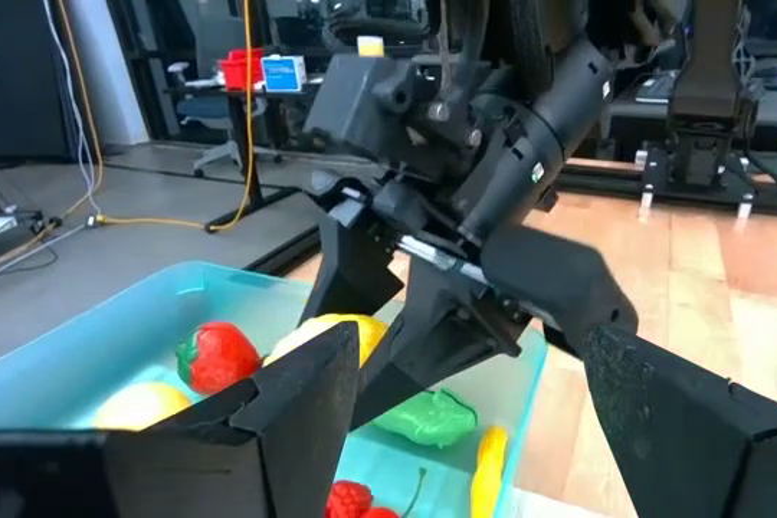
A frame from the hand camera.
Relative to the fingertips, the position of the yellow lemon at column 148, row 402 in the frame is lower.
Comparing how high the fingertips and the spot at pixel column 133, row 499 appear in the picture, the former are higher.
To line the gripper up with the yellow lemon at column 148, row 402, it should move 15.3 centimetres left and 8.9 centimetres down.
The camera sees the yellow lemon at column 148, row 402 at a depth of 23.2 centimetres.
